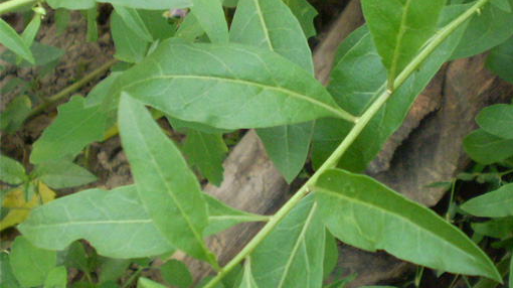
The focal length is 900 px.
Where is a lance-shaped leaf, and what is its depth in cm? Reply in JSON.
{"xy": [225, 86], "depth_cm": 24.7}
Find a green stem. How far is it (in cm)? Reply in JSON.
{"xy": [360, 126], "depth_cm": 25.4}
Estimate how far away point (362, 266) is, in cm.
43.3
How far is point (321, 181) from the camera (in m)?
0.241
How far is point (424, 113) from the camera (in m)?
0.399
